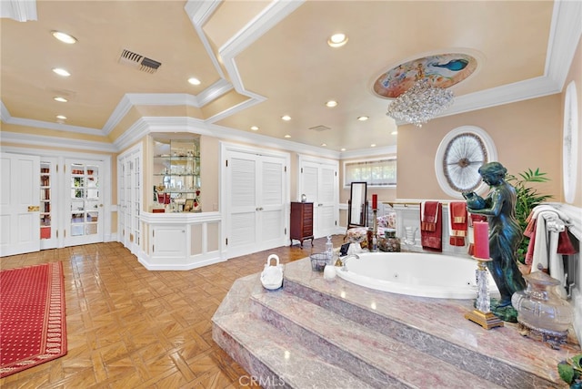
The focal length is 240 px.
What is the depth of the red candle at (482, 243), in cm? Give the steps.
Endpoints: (481, 221), (481, 259)
Physical size ≈ 22.0 cm
Size in pixels = 259 − 221 = 38 px
Distance from the camera = focal length × physical size ÷ size in pixels = 240 × 22.0 ÷ 38 = 138.9 cm
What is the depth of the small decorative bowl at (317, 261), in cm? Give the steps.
Endpoints: (319, 253), (319, 272)
Physical size ≈ 19.1 cm
Size in pixels = 272 − 253 = 19 px
Distance from the camera = focal length × physical size ÷ size in pixels = 240 × 19.1 ÷ 19 = 241.3 cm
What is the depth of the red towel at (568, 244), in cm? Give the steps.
Endpoints: (567, 229), (567, 255)
Physical size ≈ 15.3 cm
Size in pixels = 255 − 229 = 26 px
Distance from the camera = focal length × physical size ÷ size in pixels = 240 × 15.3 ÷ 26 = 141.2 cm
